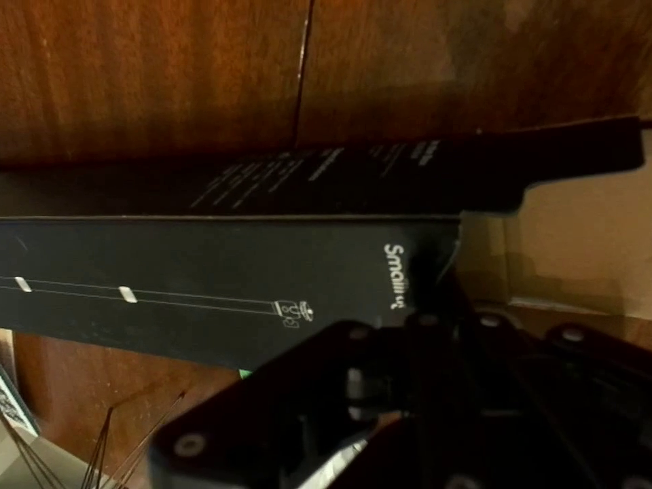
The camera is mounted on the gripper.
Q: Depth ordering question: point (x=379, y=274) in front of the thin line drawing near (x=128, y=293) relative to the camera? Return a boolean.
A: true
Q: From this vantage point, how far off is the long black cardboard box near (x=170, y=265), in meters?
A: It's about 0.200 m away.
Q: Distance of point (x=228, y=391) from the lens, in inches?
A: Point (x=228, y=391) sits about 3.9 in away.
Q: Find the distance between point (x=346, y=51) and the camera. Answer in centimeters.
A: It's about 20.4 cm away.
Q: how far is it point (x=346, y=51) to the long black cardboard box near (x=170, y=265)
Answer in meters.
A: I get 0.112 m.
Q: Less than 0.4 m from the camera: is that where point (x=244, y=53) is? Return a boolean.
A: true
